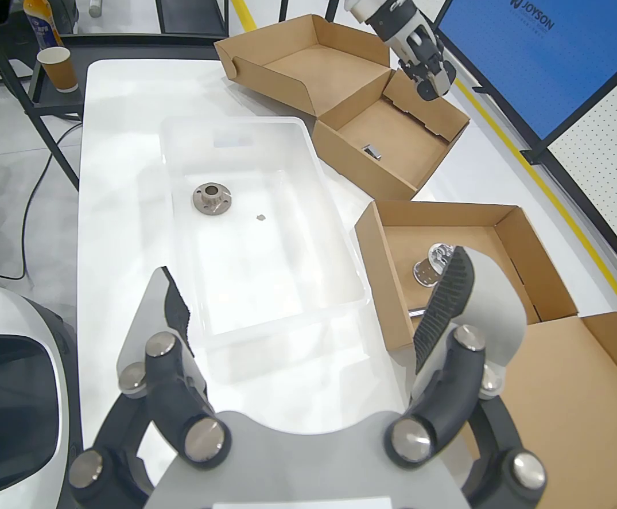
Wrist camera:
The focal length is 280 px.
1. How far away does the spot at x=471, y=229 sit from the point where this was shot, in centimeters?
About 51.4 centimeters from the camera.
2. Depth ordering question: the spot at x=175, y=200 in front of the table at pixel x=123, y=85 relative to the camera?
Yes
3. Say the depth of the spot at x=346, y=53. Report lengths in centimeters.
Its depth is about 63.2 centimeters.
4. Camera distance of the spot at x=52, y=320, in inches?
24.0 inches, roughly.
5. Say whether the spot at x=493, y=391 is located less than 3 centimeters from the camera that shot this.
No
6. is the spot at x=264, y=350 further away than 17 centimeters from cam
Yes
